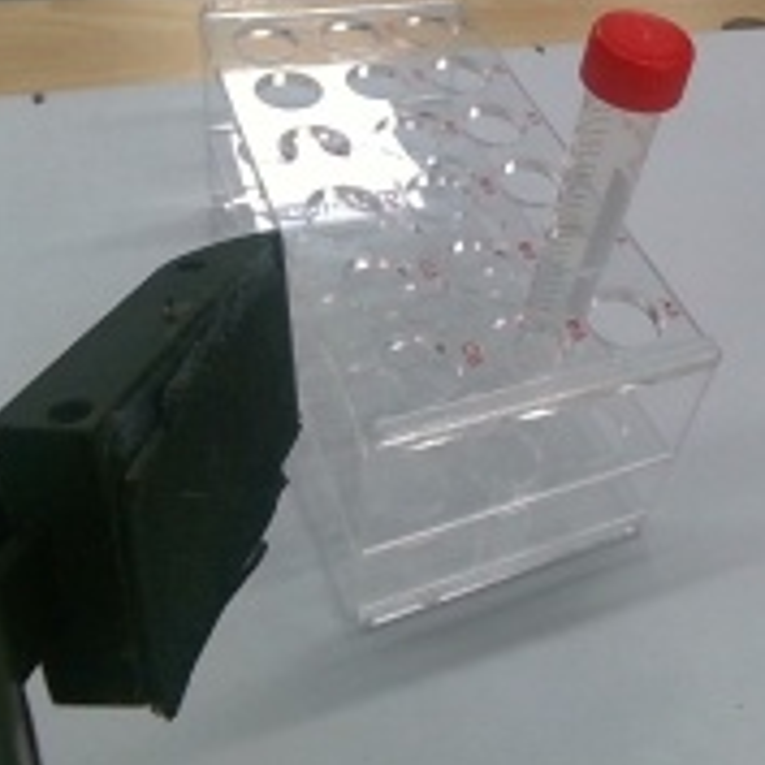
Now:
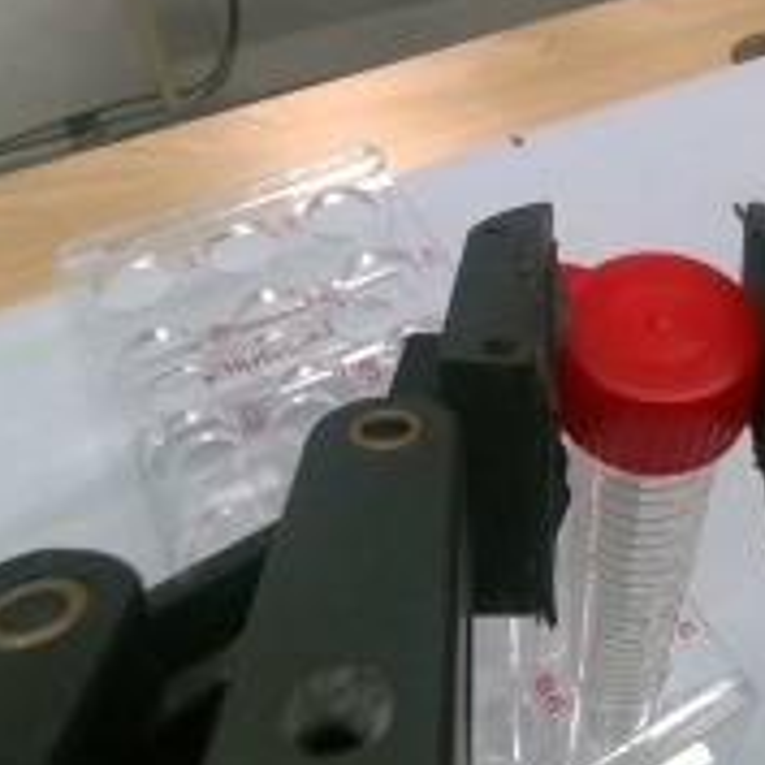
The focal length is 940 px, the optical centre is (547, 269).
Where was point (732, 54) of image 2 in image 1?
[723, 26]
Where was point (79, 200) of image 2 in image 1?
[147, 29]
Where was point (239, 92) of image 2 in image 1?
hidden
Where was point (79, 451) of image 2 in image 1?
[155, 202]
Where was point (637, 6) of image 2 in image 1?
out of view
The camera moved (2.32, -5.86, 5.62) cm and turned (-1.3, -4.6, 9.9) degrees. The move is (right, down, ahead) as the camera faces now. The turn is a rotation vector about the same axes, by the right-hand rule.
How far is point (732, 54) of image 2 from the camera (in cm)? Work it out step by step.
In image 1: (723, 26)
Lens distortion: small
With the camera's turn undone = (723, 26) rotated by (1.3, 4.6, -9.9) degrees = (756, -35)
Disparity in y = -35 - 54 = -89 px
Pixels from centre = -35 - 269 = -304 px
Depth = (focal length × move down - pixels from centre × move ahead) / disparity = (940 × (-5.86) - (-304) × 5.62) / (-89) = (-5508.4 - (-1708.48)) / (-89) = -3799.92 / (-89) = 42.7 cm
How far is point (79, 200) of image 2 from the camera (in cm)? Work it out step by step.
In image 1: (147, 29)
Lens distortion: small
With the camera's turn undone = (147, 29) rotated by (1.3, 4.6, -9.9) degrees = (196, 78)
Disparity in y = 78 - 200 = -122 px
Pixels from centre = 78 - 269 = -191 px
Depth = (focal length × move down - pixels from centre × move ahead) / disparity = (940 × (-5.86) - (-191) × 5.62) / (-122) = (-5508.4 - (-1073.42)) / (-122) = -4434.98 / (-122) = 36.4 cm
